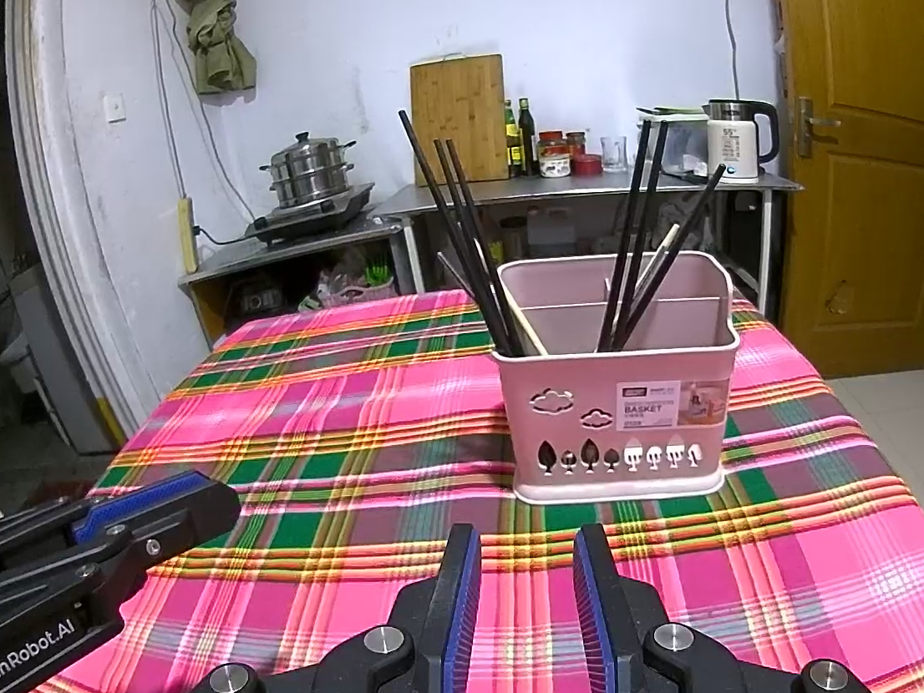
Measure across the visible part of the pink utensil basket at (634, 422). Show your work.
Real size ≈ 13.8 cm
Opposite edges: (501, 382), (732, 373)
Size in pixels = √((732 − 501)² + (382 − 373)²) = 231 px
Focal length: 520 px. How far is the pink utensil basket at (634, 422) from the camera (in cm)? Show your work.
Depth = focal length × real size ÷ size in pixels = 520 × 13.8 ÷ 231 = 31.1 cm
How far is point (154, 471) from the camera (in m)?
0.426
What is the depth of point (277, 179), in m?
1.314
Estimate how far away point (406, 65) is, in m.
1.412
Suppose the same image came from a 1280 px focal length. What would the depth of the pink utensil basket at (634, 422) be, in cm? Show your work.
Depth = focal length × real size ÷ size in pixels = 1280 × 13.8 ÷ 231 = 76.5 cm
